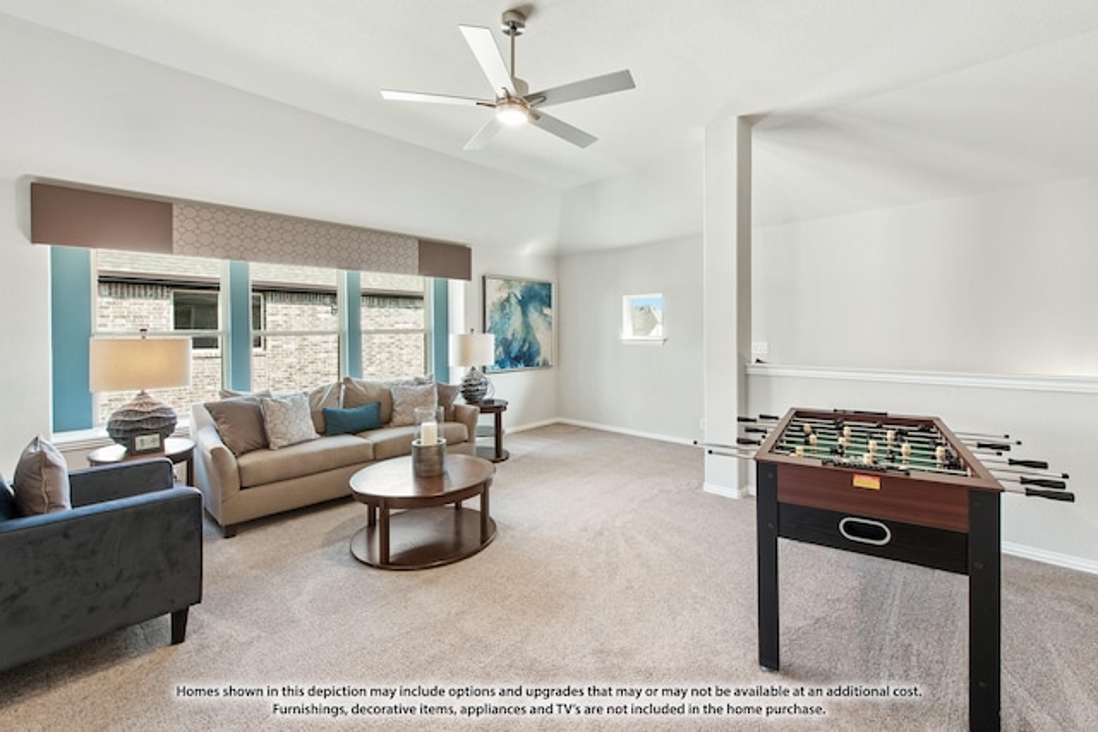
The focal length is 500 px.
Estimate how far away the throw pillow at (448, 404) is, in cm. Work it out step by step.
Opposite edges: (448, 384), (448, 421)
True size: about 35.8 cm
Size in pixels = 421 - 384 = 37 px
Depth = focal length * true size / size in pixels = 500 * 35.8 / 37 = 483.8 cm
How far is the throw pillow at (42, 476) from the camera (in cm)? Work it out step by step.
Opposite edges: (41, 436), (41, 515)
True size: about 29.6 cm
Size in pixels = 515 - 436 = 79 px
Depth = focal length * true size / size in pixels = 500 * 29.6 / 79 = 187.3 cm
